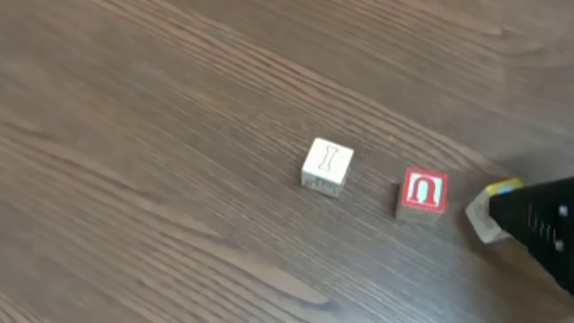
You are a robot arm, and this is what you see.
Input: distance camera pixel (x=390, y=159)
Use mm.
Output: approximately 433 millimeters
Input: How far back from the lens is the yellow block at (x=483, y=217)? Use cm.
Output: approximately 38.9 centimeters
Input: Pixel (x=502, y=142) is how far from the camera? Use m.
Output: approximately 0.437 meters
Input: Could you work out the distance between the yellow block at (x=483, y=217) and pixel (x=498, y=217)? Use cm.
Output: approximately 3.6 centimeters
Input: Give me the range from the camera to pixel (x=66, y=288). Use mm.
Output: approximately 394 millimeters
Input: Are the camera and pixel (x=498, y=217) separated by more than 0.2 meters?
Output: yep
